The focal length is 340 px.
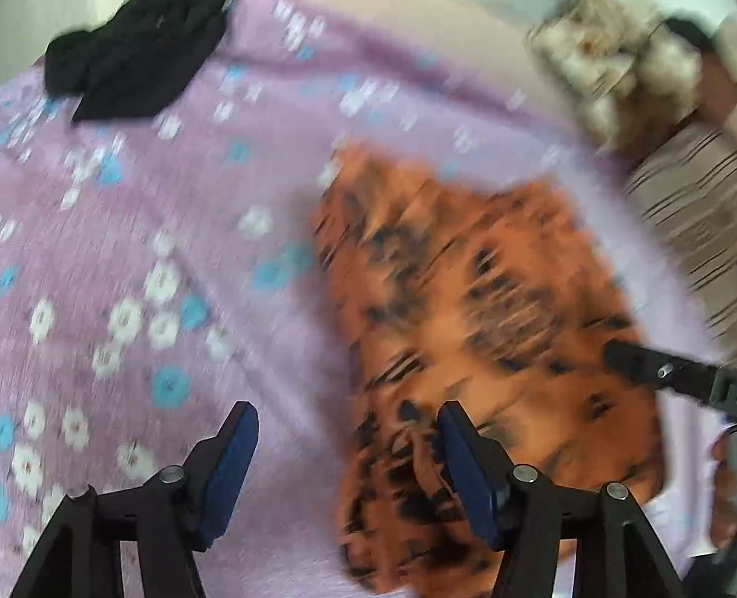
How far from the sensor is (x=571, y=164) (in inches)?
19.10

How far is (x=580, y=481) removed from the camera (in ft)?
0.414

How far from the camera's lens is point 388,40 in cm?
37.1

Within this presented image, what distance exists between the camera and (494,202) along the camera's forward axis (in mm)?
239

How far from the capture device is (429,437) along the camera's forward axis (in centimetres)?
11.1

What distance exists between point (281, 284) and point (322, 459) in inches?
4.02

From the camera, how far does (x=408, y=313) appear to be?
147 mm

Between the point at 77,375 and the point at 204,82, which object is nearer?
the point at 77,375

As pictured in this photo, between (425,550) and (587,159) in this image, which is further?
(587,159)

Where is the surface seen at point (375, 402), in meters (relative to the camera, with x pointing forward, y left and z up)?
(0.129, -0.003, -0.041)

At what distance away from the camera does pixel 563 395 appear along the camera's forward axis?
0.154 metres

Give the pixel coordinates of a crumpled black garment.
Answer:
[142, 51]

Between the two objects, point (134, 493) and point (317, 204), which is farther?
point (317, 204)

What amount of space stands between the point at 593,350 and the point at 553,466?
8.8 centimetres

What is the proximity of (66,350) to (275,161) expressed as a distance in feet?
0.705

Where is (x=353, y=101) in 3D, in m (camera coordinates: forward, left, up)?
(0.354, 0.014, 0.234)

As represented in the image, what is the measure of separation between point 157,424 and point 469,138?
1.466ft

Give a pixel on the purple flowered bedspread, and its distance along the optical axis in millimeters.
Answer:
[98, 299], 155 millimeters

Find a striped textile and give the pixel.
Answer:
(701, 189)

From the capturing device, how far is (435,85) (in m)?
0.424
